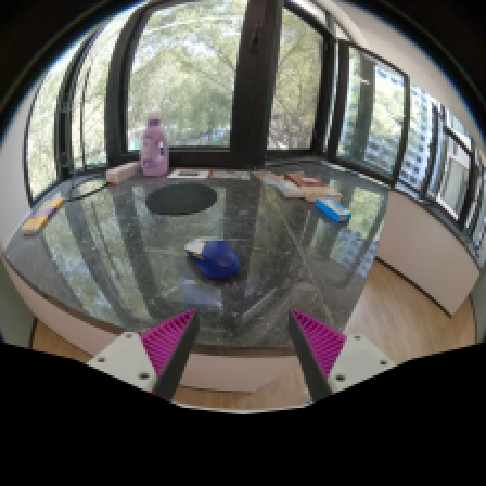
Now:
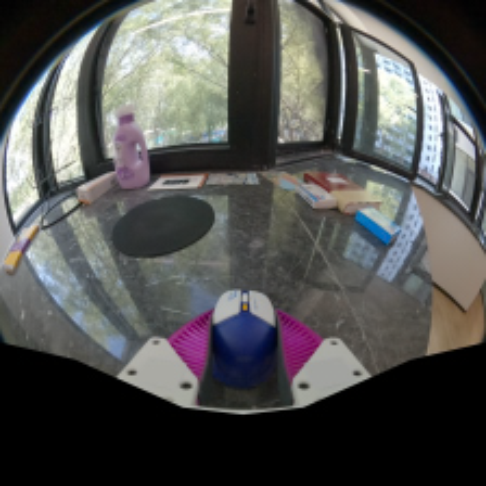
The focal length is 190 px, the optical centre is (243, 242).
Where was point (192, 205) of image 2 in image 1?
[201, 189]
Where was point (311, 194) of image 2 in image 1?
[285, 187]
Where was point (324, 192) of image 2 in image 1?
[295, 186]
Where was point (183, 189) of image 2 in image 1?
[194, 179]
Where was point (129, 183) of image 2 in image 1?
[151, 171]
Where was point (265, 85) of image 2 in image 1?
[260, 105]
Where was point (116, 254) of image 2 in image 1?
[151, 214]
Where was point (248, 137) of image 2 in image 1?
[244, 144]
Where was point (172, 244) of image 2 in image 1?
[190, 209]
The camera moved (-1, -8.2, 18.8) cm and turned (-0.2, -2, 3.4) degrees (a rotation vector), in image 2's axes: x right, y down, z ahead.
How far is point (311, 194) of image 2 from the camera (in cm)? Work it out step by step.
Match in image 1: (285, 187)
Lens distortion: too large to triangulate
Depth ≈ 42.4 cm
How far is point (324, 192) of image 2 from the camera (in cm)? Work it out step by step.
Match in image 1: (295, 186)
Lens distortion: too large to triangulate
Depth ≈ 43.6 cm
